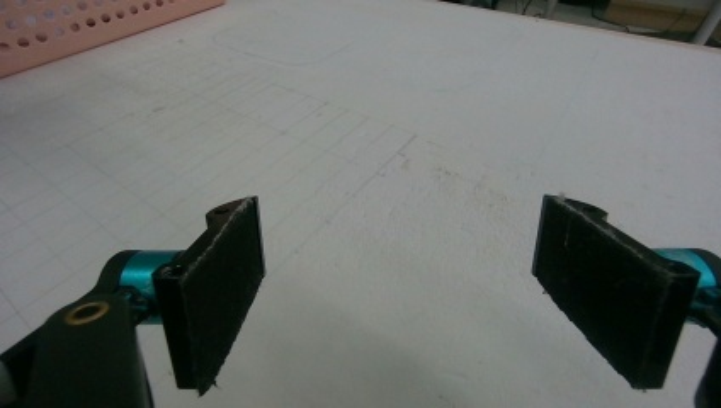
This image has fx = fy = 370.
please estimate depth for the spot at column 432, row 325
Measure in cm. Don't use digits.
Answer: fifteen centimetres
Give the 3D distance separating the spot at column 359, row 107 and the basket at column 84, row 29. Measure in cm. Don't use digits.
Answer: thirty-one centimetres
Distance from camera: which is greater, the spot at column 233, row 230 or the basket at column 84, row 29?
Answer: the basket at column 84, row 29
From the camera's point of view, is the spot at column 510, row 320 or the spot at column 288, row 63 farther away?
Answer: the spot at column 288, row 63
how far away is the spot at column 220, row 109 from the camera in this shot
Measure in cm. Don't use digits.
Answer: twenty-eight centimetres
